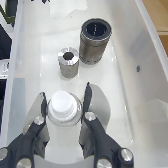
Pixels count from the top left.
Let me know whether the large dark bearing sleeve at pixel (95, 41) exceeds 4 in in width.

no

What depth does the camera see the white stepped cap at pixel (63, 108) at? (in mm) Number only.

93

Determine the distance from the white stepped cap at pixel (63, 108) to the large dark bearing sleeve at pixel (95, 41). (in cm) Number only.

12.9

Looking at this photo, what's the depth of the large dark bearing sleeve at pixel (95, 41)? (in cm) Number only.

16.6

